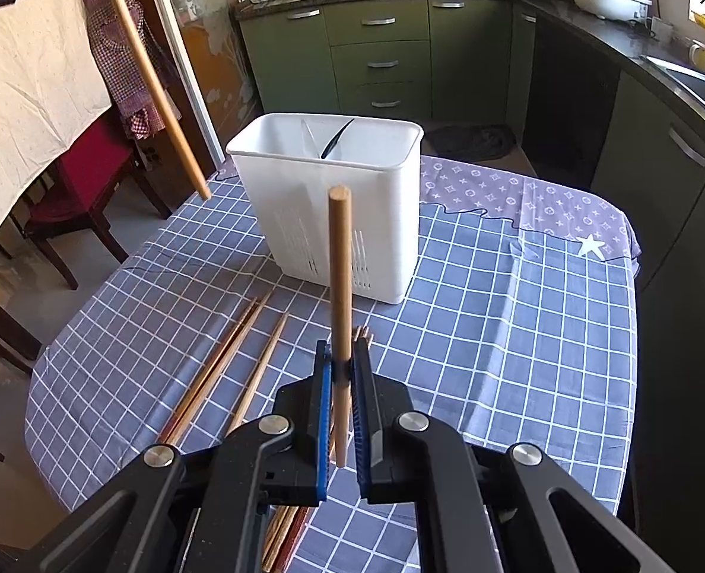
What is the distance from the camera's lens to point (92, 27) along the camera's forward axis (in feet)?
2.48

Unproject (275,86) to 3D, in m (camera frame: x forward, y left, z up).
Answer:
(1.603, 0.377, 0.997)

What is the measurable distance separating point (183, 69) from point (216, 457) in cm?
131.4

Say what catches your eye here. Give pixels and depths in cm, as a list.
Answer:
- checked tablecloth (504,325): 31.0 cm

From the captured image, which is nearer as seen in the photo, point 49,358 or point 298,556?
point 298,556

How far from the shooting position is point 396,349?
0.31m

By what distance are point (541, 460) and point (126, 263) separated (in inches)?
20.11

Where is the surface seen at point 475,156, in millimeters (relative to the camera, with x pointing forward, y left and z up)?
(1608, -597, 613)

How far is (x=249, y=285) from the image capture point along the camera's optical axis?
37.5 centimetres

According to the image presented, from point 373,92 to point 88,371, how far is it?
1.72 metres

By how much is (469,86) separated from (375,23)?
0.56m

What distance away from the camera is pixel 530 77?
1.23 m

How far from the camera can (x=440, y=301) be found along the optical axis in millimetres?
338

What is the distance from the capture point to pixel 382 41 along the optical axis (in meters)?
1.39

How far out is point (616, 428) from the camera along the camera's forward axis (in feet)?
0.77

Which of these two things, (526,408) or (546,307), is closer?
(526,408)

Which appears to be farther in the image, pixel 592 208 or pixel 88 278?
pixel 88 278

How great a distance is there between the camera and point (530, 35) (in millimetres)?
1088
